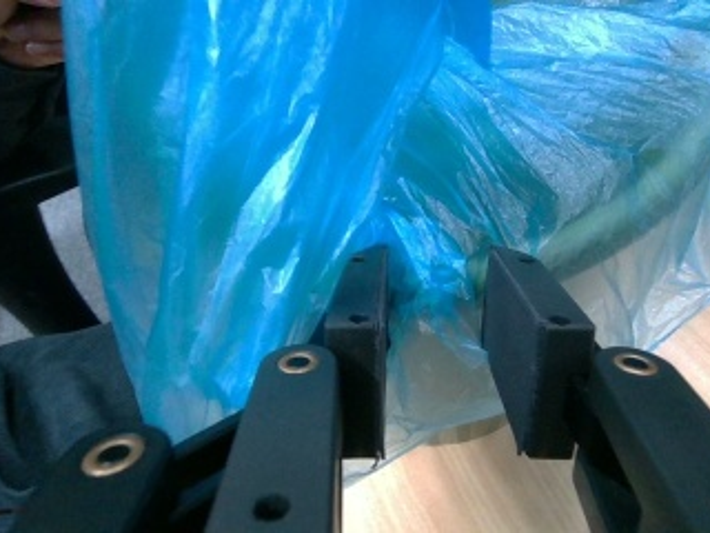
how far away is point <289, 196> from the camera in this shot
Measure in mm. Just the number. 136
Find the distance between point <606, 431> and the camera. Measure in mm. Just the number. 62
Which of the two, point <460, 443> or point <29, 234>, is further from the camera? point <29, 234>
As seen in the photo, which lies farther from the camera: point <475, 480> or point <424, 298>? point <475, 480>
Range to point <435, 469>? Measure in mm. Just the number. 271
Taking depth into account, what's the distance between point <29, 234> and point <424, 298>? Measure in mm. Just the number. 457
